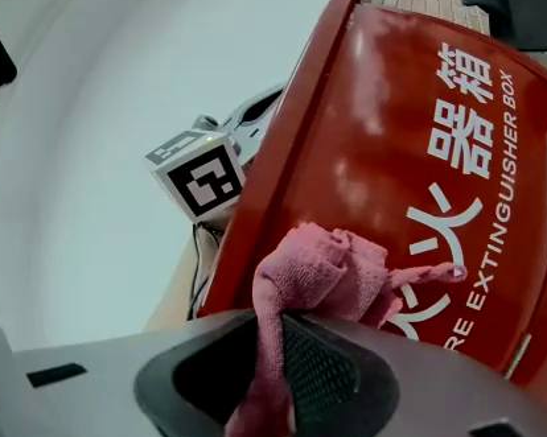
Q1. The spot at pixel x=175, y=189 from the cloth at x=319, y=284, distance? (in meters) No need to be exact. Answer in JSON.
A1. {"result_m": 0.13}

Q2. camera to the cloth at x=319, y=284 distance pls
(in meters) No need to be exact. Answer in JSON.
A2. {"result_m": 0.10}

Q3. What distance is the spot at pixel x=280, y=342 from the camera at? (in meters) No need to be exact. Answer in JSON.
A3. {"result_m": 0.10}

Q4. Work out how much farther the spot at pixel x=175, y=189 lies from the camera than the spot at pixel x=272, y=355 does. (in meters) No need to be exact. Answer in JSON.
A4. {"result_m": 0.06}

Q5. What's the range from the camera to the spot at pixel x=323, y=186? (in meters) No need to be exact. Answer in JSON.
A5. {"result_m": 0.12}

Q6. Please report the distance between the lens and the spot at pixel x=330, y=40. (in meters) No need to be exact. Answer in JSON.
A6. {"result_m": 0.11}

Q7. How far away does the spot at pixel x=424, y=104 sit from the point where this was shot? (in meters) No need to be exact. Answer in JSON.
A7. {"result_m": 0.10}

